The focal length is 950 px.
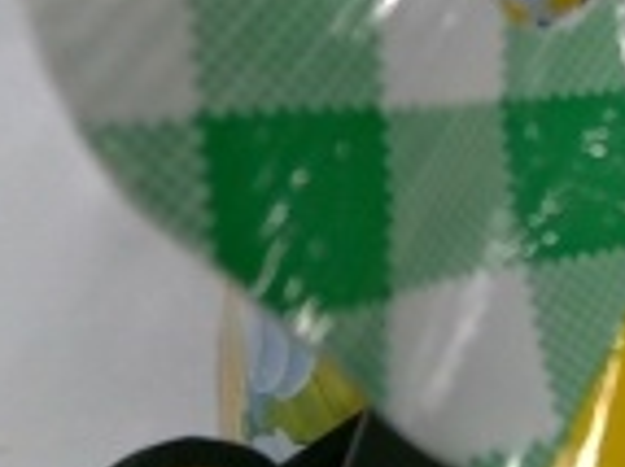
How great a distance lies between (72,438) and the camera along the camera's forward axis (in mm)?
278

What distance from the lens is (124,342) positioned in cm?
29.2

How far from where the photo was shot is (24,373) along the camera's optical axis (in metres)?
0.28

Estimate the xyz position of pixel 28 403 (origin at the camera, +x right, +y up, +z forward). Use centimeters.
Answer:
(-7.4, -4.5, 27.9)

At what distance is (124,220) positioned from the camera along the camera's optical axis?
0.31 meters

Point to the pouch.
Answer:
(434, 67)

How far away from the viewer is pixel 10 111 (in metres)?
0.31

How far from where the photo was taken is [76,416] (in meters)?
0.28

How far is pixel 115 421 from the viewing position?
0.926 ft

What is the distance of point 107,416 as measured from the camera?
282 mm

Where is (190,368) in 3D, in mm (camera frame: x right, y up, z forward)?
(-34, -39, 293)

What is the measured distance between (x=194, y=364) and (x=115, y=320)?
26mm
